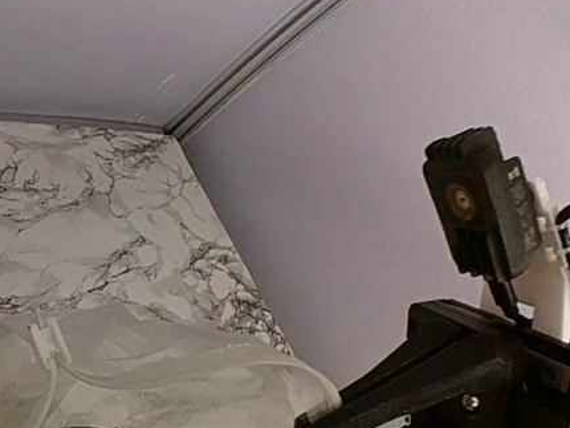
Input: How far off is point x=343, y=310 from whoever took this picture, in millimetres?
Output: 645
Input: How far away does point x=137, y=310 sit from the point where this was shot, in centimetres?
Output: 45.4
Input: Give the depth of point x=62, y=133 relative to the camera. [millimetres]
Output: 510
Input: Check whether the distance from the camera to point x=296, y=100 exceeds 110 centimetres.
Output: No.
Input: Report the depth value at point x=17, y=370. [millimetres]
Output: 302
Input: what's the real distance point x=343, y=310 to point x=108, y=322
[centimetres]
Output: 35.4
